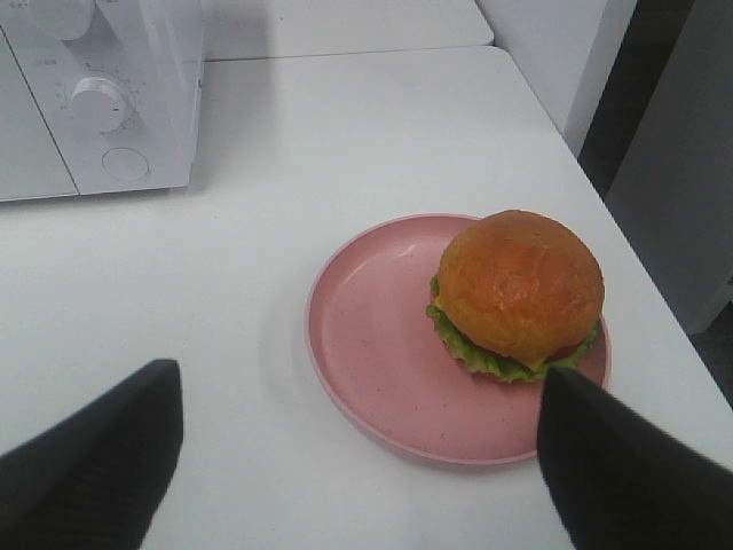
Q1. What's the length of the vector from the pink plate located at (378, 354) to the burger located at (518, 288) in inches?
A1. 4 in.

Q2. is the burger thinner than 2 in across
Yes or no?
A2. No.

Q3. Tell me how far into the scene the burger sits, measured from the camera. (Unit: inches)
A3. 12 in.

